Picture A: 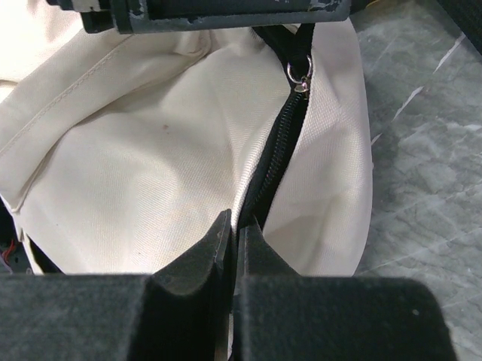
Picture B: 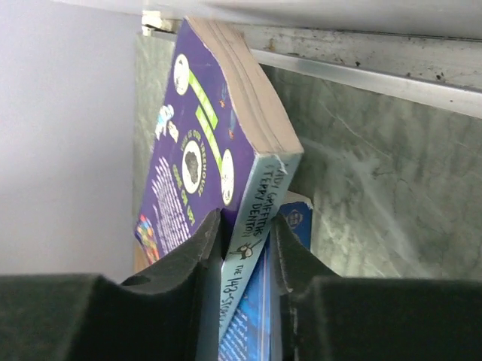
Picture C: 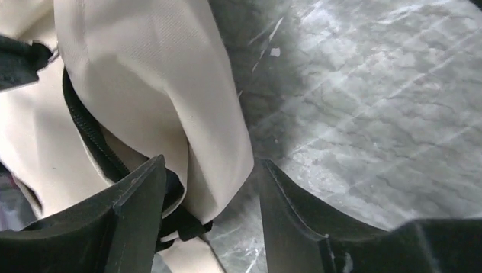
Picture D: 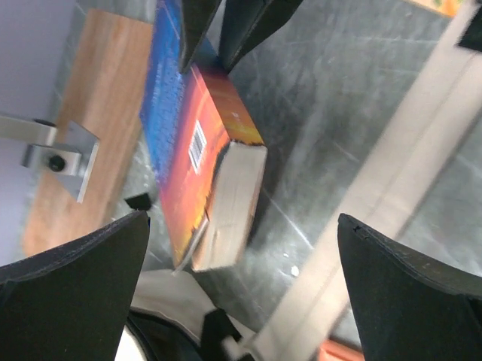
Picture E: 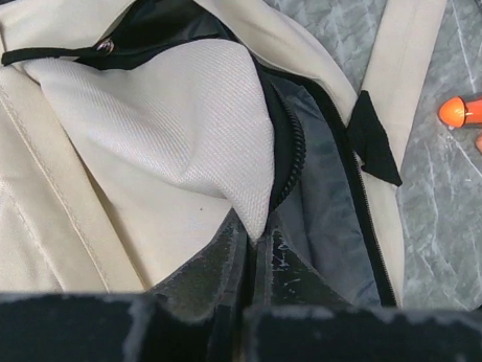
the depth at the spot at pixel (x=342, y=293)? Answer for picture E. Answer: 312 mm
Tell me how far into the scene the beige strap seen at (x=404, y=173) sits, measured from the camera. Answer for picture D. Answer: 228 mm
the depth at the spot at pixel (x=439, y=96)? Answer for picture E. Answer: 352 mm
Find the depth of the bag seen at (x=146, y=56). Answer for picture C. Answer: 163 mm
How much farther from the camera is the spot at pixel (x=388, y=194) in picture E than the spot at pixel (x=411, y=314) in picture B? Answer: 294 mm
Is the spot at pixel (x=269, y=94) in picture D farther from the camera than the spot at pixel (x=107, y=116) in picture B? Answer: No
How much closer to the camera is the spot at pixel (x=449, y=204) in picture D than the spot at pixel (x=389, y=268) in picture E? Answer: 121 mm
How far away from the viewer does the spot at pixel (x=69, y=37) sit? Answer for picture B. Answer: 479 mm
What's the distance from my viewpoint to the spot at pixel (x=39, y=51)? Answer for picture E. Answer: 261 mm
